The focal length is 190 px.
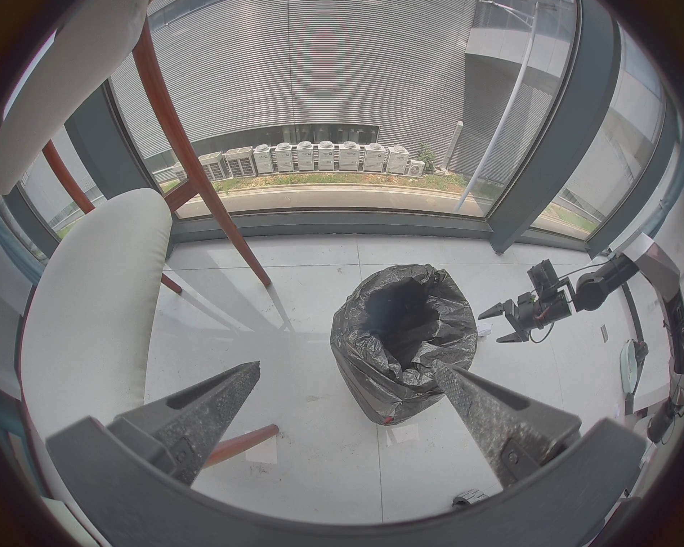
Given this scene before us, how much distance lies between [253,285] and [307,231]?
27.3 cm

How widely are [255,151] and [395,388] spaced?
688 mm

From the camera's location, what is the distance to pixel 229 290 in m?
0.554

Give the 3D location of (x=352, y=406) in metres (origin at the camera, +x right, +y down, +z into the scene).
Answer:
(0.026, 0.334, 0.410)

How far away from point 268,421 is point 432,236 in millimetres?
843

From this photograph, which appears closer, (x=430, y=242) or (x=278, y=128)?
(x=278, y=128)

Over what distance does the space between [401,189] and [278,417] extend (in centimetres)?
82.2

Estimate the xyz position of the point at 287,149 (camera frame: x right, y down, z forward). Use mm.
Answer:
(-167, -380, 499)

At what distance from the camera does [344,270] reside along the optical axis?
61.8 centimetres

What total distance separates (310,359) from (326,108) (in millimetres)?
678

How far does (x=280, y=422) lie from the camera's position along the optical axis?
0.375 metres

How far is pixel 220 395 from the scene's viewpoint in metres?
0.058

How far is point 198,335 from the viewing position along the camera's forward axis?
46.8 centimetres

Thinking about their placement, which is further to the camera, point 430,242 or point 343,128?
point 430,242

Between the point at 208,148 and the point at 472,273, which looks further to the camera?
the point at 472,273

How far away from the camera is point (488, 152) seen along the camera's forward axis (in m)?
0.483

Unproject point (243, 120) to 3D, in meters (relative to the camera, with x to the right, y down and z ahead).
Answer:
(-0.276, -0.431, 0.397)

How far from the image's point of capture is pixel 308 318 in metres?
0.526

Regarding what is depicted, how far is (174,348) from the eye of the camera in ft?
1.429

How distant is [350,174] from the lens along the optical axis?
0.593 metres

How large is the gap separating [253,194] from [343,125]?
15.63 inches
